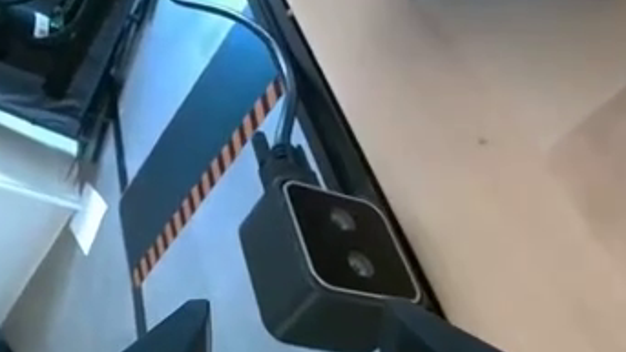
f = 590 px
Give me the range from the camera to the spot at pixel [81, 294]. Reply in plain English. Roughly 8.4 ft from the viewpoint.
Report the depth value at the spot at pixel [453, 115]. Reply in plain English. Maybe 0.7 ft.
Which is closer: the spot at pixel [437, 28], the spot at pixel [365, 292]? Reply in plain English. The spot at pixel [365, 292] sits closer.
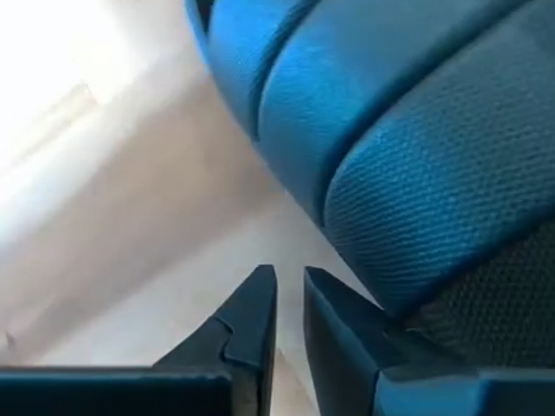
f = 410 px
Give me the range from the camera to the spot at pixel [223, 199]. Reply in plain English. Roughly 0.4 ft from the viewpoint.
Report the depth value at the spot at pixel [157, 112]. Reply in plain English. Maybe 0.4 ft.
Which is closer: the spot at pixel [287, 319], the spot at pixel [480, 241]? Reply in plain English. The spot at pixel [480, 241] sits closer.
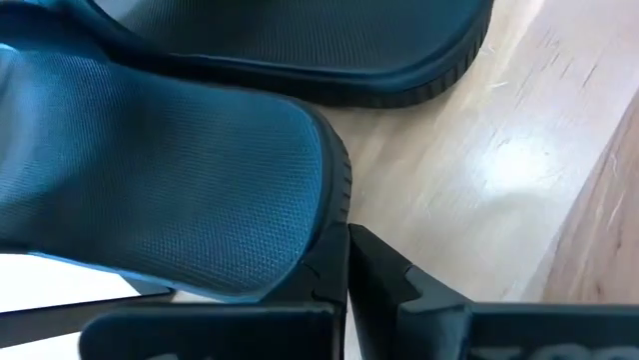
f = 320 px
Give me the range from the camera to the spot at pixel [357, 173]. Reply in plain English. Roughly 0.5 ft from the viewpoint.
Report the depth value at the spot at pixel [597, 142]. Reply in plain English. Maybe 0.4 ft.
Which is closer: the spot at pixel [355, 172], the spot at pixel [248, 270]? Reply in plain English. The spot at pixel [248, 270] sits closer.
